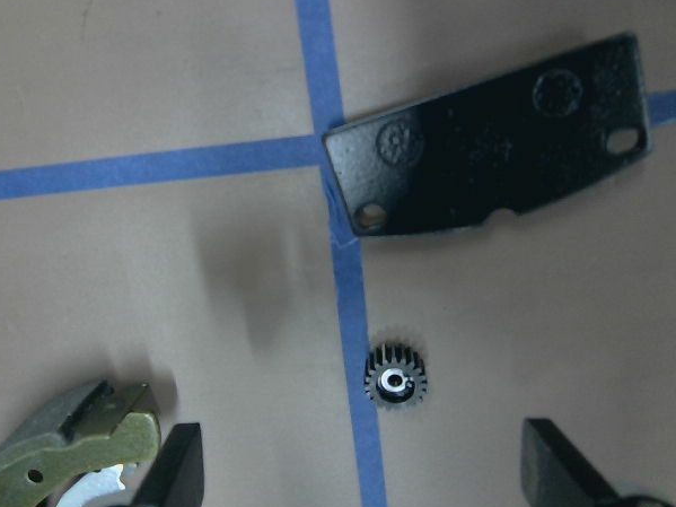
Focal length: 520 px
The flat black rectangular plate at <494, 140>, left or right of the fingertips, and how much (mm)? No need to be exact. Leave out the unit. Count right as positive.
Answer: +38
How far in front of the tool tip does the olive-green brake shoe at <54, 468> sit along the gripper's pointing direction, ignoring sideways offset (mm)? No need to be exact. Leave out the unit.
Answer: 16
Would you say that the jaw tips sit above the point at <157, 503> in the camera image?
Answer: yes
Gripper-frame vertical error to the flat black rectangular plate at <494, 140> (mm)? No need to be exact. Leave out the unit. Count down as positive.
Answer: -88
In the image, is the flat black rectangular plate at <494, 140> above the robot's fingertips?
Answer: yes
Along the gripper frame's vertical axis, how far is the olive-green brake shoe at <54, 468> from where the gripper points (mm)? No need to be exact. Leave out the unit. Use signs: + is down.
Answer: +21
